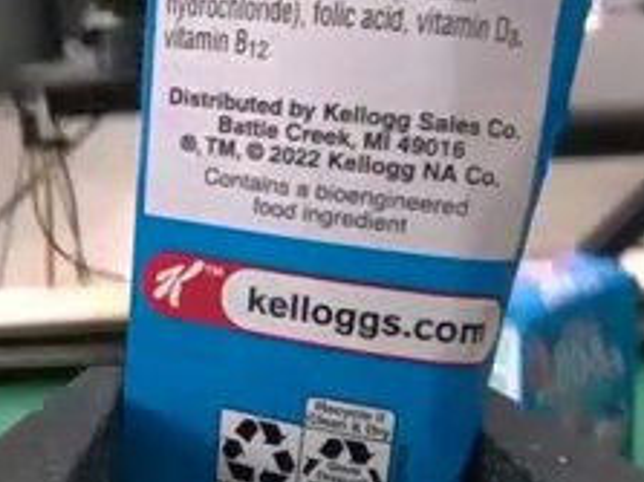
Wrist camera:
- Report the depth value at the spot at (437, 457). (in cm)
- About 8.9 cm.
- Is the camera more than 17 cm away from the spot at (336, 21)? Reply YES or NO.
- NO.
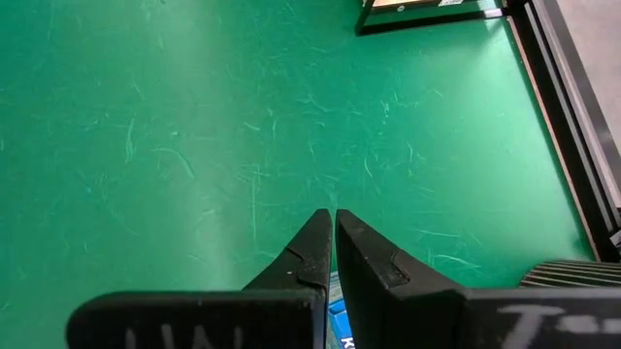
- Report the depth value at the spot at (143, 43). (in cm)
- About 32.2 cm.
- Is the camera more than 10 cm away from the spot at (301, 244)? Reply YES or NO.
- NO.
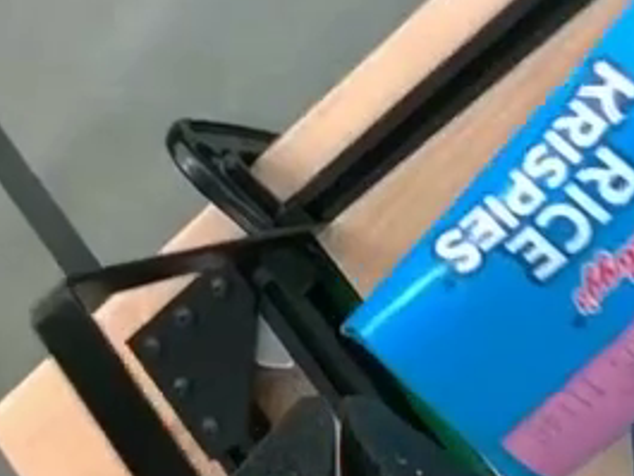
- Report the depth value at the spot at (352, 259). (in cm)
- About 24.6 cm.
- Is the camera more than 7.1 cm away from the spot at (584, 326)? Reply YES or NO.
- YES.
